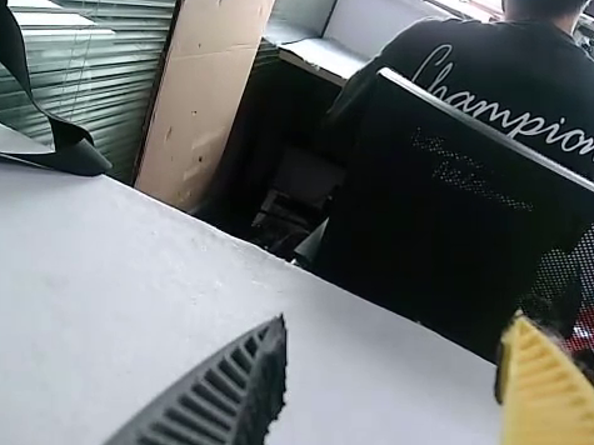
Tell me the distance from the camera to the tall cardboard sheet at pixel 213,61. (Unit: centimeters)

About 120.9 cm.

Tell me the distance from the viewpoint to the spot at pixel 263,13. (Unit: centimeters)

Roughly 134.9 cm.

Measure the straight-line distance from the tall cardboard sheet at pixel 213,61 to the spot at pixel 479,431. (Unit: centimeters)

About 98.7 cm.

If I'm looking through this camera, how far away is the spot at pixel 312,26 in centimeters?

About 192.8 cm from the camera.

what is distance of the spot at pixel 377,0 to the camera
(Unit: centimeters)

The depth is 203.9 cm.

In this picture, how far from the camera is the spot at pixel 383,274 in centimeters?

That's 62.3 cm.

